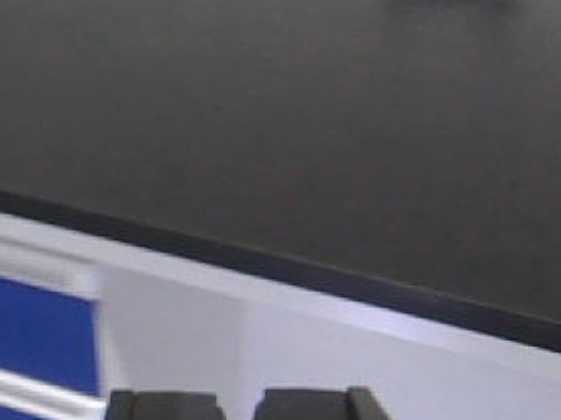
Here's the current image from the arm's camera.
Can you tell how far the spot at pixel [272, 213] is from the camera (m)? Roughly 0.734 metres from the viewpoint.
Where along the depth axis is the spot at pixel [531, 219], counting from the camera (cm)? It's about 74.2 centimetres away.
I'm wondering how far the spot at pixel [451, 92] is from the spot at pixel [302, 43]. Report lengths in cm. Looks like 17.1 centimetres.
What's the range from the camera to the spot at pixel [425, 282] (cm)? About 66.7 centimetres.
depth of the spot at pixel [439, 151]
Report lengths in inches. 32.6 inches or so.
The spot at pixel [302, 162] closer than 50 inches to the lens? yes
